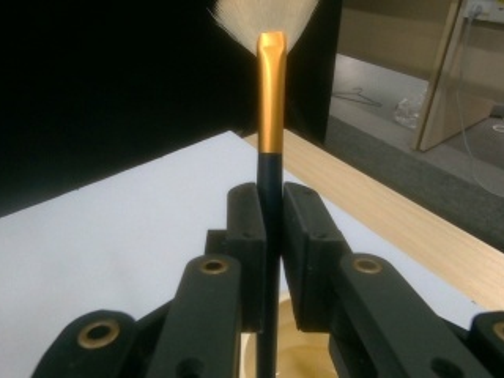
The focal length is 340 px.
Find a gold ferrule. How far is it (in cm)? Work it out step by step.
Location: (271, 46)
Opposite edges: (271, 32), (271, 151)
Size in pixels = 151 − 32 = 119 px
Actual size ≈ 3.0 cm
Distance = focal length × actual size ÷ size in pixels = 340 × 3.0 ÷ 119 = 8.6 cm
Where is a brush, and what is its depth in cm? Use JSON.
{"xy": [262, 22], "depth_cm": 8.6}
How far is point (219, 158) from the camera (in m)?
0.501
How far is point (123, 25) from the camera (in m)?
0.595
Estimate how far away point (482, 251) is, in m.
0.361
